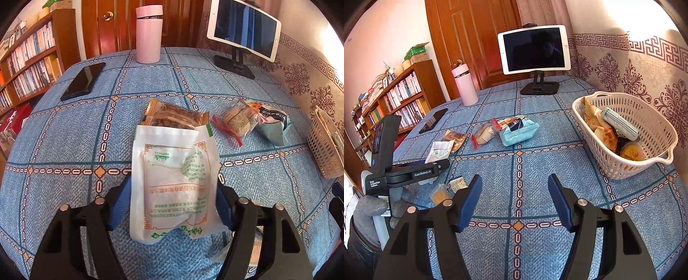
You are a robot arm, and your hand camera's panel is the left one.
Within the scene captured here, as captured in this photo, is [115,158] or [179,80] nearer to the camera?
[115,158]

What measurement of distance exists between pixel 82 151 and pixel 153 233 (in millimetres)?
120

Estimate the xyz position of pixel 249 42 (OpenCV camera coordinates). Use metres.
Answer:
(0.232, -0.289, 0.255)

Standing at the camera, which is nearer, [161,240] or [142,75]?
[161,240]

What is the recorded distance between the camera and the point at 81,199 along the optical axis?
10.1 centimetres

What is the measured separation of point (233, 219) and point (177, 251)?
0.06 m

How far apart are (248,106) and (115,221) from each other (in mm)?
198

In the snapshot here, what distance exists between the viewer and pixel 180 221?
0.300ft

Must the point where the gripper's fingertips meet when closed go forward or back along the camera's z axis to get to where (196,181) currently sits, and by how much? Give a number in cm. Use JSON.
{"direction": "back", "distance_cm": 2.4}

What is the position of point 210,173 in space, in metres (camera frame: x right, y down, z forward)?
(0.034, 0.028, 0.110)

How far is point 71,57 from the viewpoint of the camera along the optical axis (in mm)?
549

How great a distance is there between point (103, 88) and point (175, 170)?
21.3 centimetres

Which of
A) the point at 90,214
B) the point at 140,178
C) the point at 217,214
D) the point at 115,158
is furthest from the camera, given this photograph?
the point at 115,158

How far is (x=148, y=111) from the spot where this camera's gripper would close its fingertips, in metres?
0.09

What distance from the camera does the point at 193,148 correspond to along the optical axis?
0.408ft

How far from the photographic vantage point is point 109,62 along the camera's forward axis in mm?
311

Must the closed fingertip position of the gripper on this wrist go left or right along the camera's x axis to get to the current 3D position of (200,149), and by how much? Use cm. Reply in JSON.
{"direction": "right", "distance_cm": 2.8}

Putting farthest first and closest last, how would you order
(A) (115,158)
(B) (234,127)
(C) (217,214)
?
(B) (234,127)
(A) (115,158)
(C) (217,214)

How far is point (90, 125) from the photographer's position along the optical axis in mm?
159

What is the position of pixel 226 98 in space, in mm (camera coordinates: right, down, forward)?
(104, -79, 222)

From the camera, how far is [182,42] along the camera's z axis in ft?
2.42

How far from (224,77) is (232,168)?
24.9 centimetres

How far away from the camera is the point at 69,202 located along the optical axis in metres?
0.10

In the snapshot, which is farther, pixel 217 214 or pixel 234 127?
pixel 234 127

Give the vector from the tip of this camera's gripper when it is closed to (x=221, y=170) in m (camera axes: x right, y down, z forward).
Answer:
(0.055, -0.003, 0.004)

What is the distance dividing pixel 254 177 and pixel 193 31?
957 mm

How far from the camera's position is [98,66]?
27.8 cm
